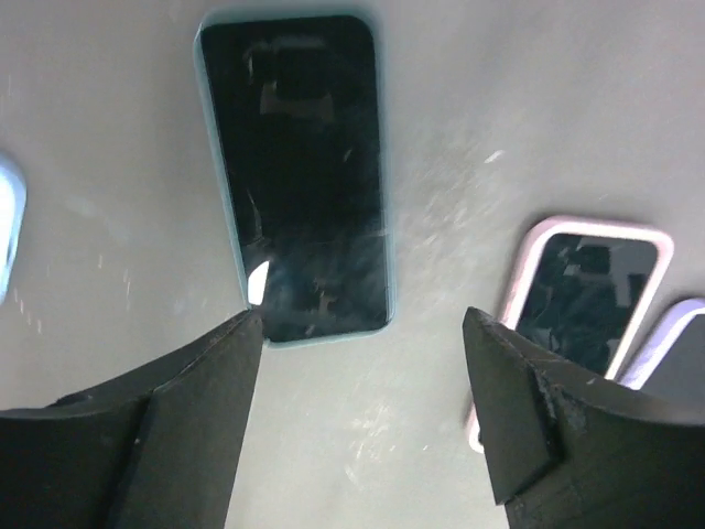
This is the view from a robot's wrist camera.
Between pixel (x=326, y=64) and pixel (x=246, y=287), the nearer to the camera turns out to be pixel (x=326, y=64).
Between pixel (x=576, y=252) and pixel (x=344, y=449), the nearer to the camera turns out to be pixel (x=576, y=252).
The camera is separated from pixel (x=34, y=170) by 176 mm.
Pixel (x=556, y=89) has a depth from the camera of 188 mm.
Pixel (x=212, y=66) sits 168 mm from the camera.
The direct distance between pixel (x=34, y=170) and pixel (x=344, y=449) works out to 217 mm.
